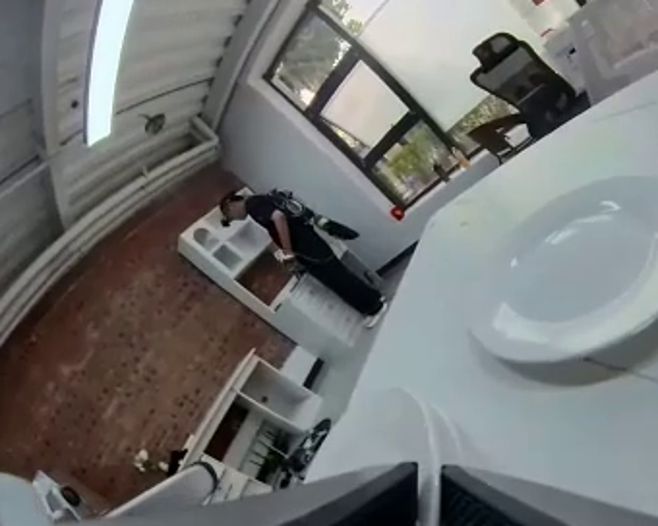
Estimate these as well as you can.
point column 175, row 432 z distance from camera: 224.4 cm
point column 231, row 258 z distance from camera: 297.5 cm
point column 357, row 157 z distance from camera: 319.3 cm
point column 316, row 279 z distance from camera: 286.8 cm
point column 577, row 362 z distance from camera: 9.1 cm
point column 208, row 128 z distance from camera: 333.2 cm
